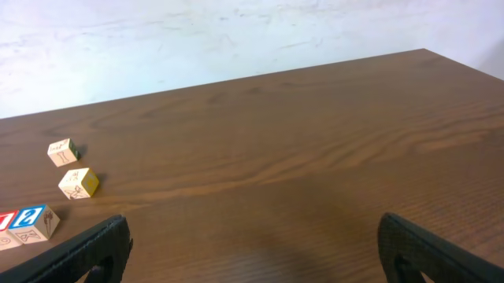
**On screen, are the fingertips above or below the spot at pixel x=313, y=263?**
above

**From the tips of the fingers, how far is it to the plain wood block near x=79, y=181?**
322 millimetres

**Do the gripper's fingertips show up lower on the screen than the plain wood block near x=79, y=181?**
yes

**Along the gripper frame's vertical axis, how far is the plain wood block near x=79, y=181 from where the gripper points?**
down: 115 millimetres

